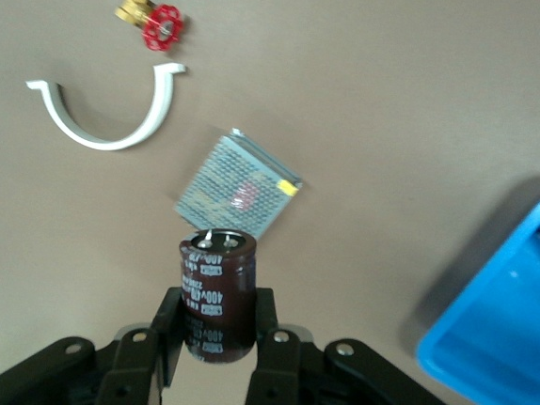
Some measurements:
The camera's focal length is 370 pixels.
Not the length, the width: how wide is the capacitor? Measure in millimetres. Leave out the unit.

28

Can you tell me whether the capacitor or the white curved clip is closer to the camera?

capacitor

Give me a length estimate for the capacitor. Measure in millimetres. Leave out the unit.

50

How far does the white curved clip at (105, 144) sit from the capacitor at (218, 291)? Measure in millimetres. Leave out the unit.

368

